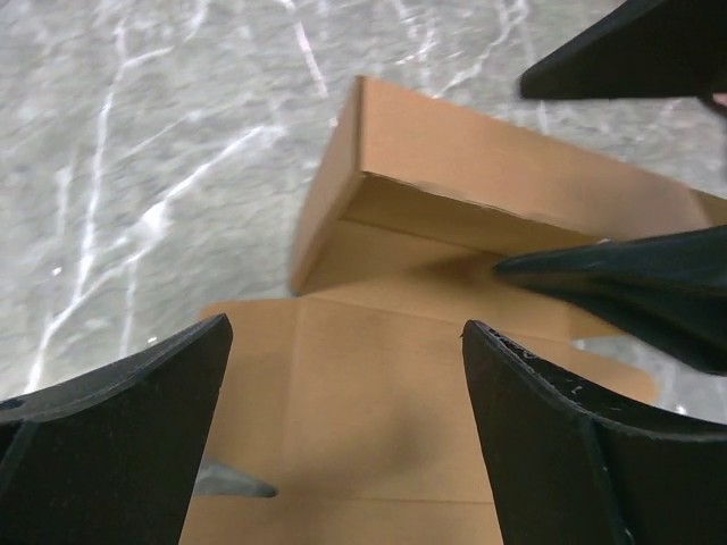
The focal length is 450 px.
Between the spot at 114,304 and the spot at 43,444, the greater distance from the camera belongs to the spot at 114,304.
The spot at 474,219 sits 18.4 cm from the camera.
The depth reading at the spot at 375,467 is 20.8 cm.
